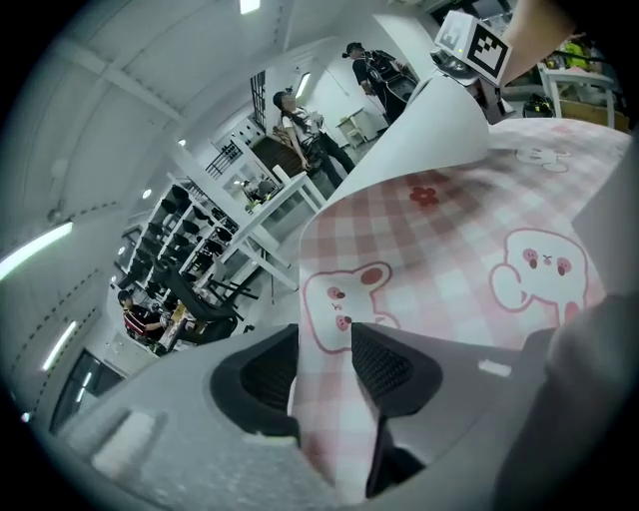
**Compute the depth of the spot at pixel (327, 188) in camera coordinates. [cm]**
268.4 centimetres

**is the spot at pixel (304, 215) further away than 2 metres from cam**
yes

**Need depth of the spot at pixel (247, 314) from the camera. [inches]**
68.8 inches

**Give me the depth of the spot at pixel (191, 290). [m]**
0.864 metres

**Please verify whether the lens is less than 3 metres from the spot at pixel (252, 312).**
yes

